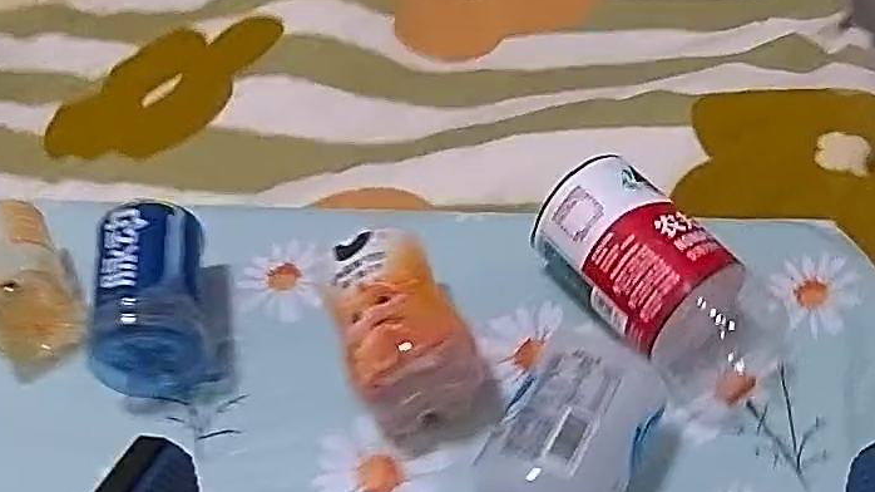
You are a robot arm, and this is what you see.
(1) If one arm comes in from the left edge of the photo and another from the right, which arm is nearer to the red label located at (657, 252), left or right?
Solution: Right
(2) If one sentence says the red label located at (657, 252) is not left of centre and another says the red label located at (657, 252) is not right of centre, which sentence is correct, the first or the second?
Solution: The first
